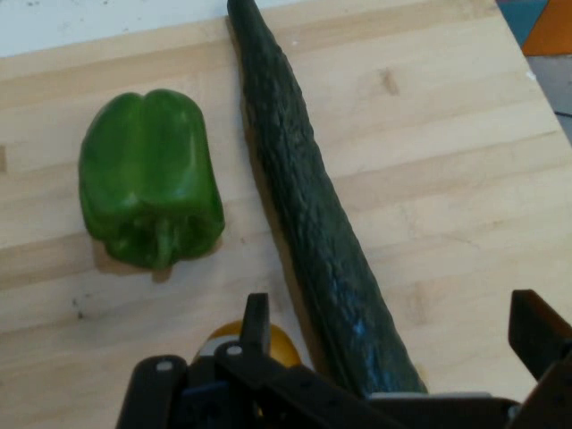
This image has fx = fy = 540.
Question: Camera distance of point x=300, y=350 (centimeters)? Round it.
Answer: About 29 centimeters.

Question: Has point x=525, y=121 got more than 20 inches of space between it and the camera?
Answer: No.

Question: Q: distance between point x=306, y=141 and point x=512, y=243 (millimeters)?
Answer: About 130 millimeters.

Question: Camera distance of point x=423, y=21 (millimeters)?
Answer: About 372 millimeters.

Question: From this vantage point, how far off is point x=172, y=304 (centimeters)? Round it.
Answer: About 30 centimeters.

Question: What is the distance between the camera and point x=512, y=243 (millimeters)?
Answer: About 307 millimeters.

